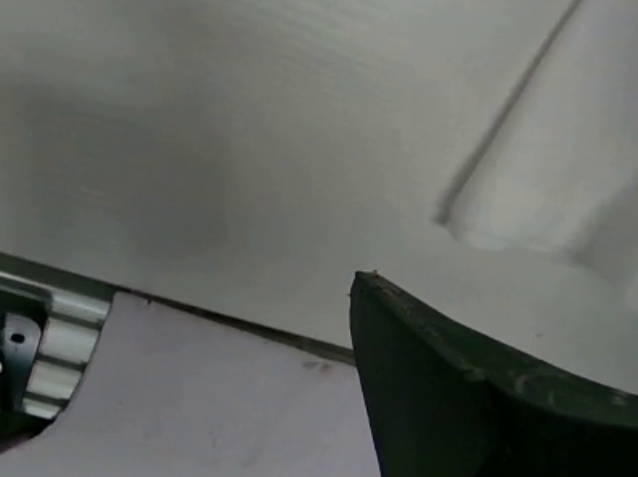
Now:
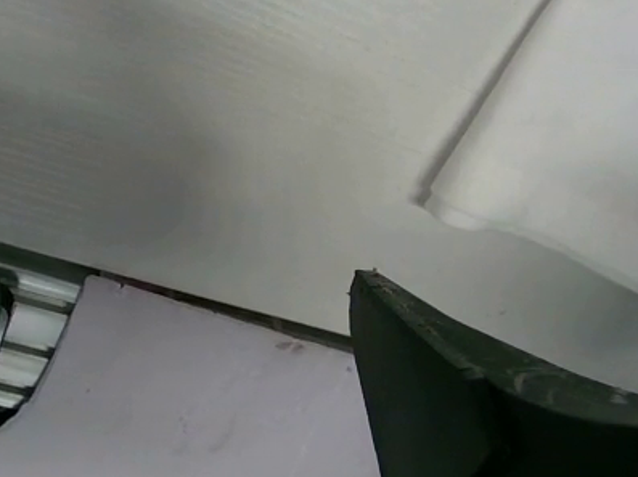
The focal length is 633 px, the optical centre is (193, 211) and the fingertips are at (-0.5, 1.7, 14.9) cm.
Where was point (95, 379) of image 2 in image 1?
[127, 393]
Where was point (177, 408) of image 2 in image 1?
[207, 424]
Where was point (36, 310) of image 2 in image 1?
[69, 326]
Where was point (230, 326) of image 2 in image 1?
[258, 345]
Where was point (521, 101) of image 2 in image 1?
[539, 121]
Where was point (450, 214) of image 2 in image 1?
[470, 235]
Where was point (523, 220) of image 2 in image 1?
[543, 240]
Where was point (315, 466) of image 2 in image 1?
out of view
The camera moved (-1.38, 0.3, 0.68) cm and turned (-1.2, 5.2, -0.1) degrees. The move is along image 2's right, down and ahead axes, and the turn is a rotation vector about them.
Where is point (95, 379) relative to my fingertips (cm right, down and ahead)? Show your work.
Same point in image 1: (127, 393)
Lens distortion: small
With the camera's turn undone = (127, 393) rotated by (1.2, -5.2, 0.1) degrees = (68, 381)
Shift in x = 68 - 95 = -27 px
Pixels from centre = 68 - 193 = -125 px
Depth = (focal length * move right - pixels from centre * move ahead) / shift = (633 * (-1.38) - (-125) * 0.68) / (-27) = (-873.54 - (-85)) / (-27) = -788.54 / (-27) = 29.2 cm
Right of the camera = (x - centre x) * depth / focal length = (95 - 193) * 29.2 / 633 = -4.5 cm
Down from the camera = (y - centre y) * depth / focal length = (379 - 211) * 29.2 / 633 = 7.7 cm
From the fingertips = (right, down, depth) - fingertips = (-4.5, 7.7, 29.2) - (-0.5, 1.7, 14.9) = (-4.0, 6.0, 14.3) cm
Would the fingertips close on that exact spot? no
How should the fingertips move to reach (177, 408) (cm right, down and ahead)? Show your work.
Same point in image 1: (207, 424)
Lens distortion: small
With the camera's turn undone = (207, 424) rotated by (1.2, -5.2, 0.1) degrees = (149, 410)
Shift in x = 149 - 177 = -28 px
Pixels from centre = 149 - 193 = -44 px
Depth = (focal length * move right - pixels from centre * move ahead) / shift = (633 * (-1.38) - (-44) * 0.68) / (-28) = (-873.54 - (-29.92)) / (-28) = -843.62 / (-28) = 30.1 cm
Right of the camera = (x - centre x) * depth / focal length = (177 - 193) * 30.1 / 633 = -0.8 cm
Down from the camera = (y - centre y) * depth / focal length = (408 - 211) * 30.1 / 633 = 9.4 cm
From the fingertips = (right, down, depth) - fingertips = (-0.8, 9.4, 30.1) - (-0.5, 1.7, 14.9) = (-0.3, 7.7, 15.2) cm
Would the fingertips close on that exact spot? no
